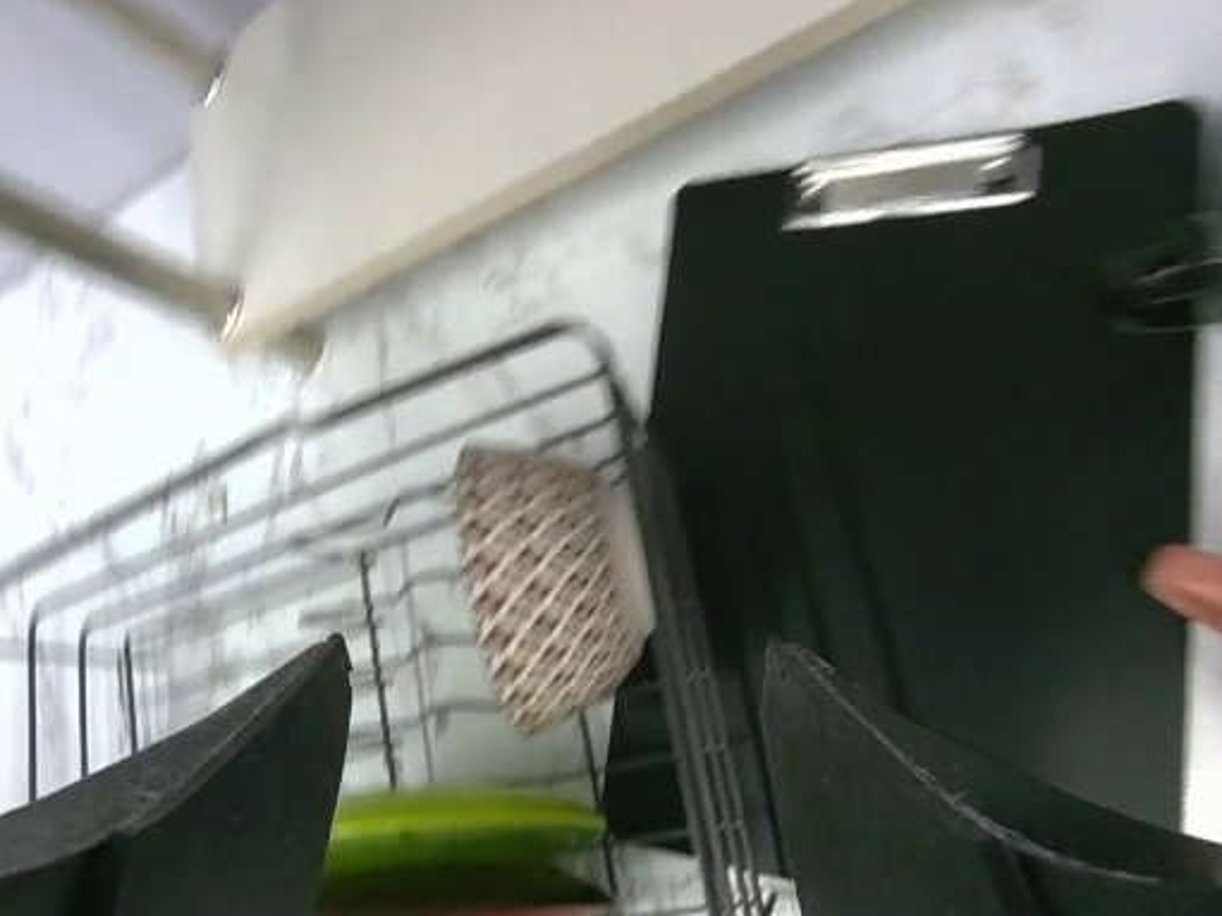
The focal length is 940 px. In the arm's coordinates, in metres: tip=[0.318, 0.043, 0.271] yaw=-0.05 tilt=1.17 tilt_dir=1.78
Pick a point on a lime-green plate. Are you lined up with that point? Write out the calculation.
Lime-green plate: at (414, 826)
Where the gripper would land if lowered straight down: (898, 718)
Offset right in the picture: about -0.128 m
Offset up in the picture: about -0.034 m
Picture right, in the arm's axes = (cos(yaw), sin(yaw)) = (cos(-0.05), sin(-0.05)) = (0.999, -0.050)
Picture up, in the arm's axes = (-sin(yaw), cos(yaw)) = (0.050, 0.999)
Move = offset right * picture right + offset up * picture up = -0.128 * (0.999, -0.050) + (-0.034) * (0.050, 0.999) = (-0.130, -0.028) m
Target = tip + move = (0.318, 0.043) + (-0.130, -0.028) = (0.188, 0.015) m
Distance to move = sqrt((-0.130)^2 + (-0.028)^2) = 0.133 m
Lined up (within 0.02 m)? 0.133 >= 0.02, so no
